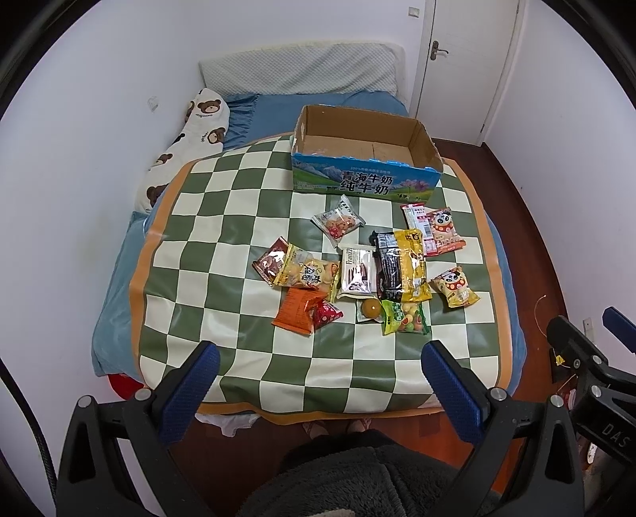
Farther one, pixel [441, 439] or pixel [237, 239]?
[A] pixel [441, 439] [B] pixel [237, 239]
A
Compared with pixel [487, 134], is pixel [353, 335] closer to the camera?
[A] Yes [B] No
A
Which would the camera see as farther away: pixel [439, 138] or pixel [248, 121]?
[A] pixel [439, 138] [B] pixel [248, 121]
A
